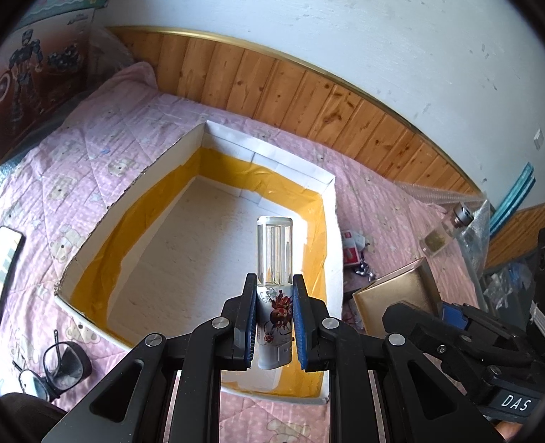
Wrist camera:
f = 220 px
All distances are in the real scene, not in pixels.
Q1. Between the spot at pixel <114, 358> and the spot at pixel <432, 85>, how far is it?
A1. Around 93.3 centimetres.

Q2. How far does the spot at pixel <459, 210> sit from the spot at pixel <145, 179>?
A2. ~67.4 centimetres

Q3. Is it the spot at pixel <432, 85> or the spot at pixel <196, 163> that's farther from the camera?
A3. My answer is the spot at pixel <432, 85>.

